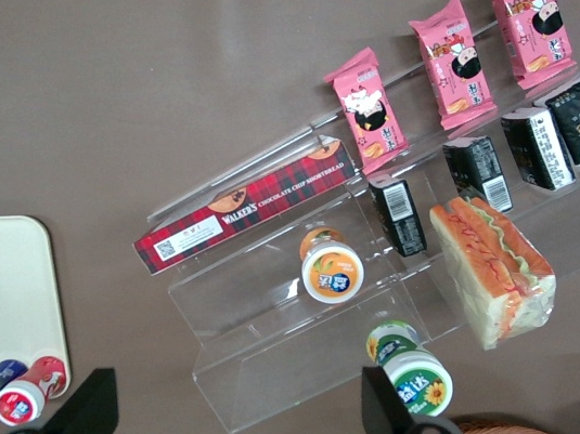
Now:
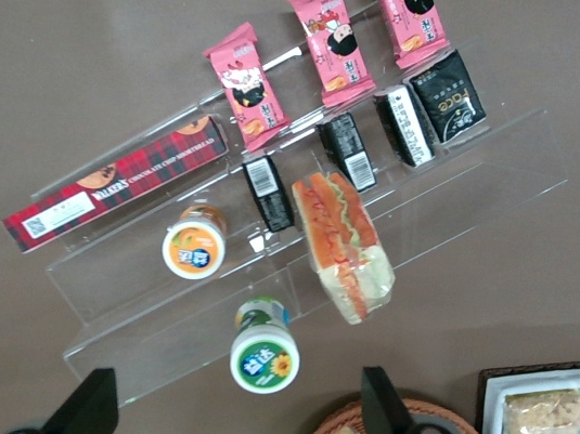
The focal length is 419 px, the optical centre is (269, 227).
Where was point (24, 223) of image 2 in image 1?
[155, 246]
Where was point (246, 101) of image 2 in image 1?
[368, 124]
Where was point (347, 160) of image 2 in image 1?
[484, 184]
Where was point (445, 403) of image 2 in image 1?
[552, 431]
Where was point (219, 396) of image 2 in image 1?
[317, 417]
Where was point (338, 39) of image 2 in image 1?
[463, 62]
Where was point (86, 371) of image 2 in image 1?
[213, 392]
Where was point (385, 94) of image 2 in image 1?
[524, 118]
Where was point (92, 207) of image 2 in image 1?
[221, 230]
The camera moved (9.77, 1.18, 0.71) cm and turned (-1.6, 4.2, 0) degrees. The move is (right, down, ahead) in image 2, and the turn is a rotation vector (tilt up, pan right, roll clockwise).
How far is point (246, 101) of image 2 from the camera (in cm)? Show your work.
In image 1: (368, 124)
Lens distortion: small
Corrected for the turn = (368, 124) rotated by (1.6, -4.2, 0) degrees = (337, 113)
Disparity in x = 337 - 246 = 91 px
Pixels from centre = 337 - 269 = 68 px
Depth = (focal length * move right - pixels from centre * move ahead) / disparity = (419 * 9.77 - 68 * 0.71) / 91 = (4093.63 - 48.28) / 91 = 4045.35 / 91 = 44.5 cm
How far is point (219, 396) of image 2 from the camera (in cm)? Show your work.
In image 1: (317, 417)
Lens distortion: small
Corrected for the turn = (317, 417) rotated by (1.6, -4.2, 0) degrees = (286, 402)
Disparity in x = 286 - 219 = 67 px
Pixels from centre = 286 - 269 = 17 px
Depth = (focal length * move right - pixels from centre * move ahead) / disparity = (419 * 9.77 - 17 * 0.71) / 67 = (4093.63 - 12.07) / 67 = 4081.56 / 67 = 60.9 cm
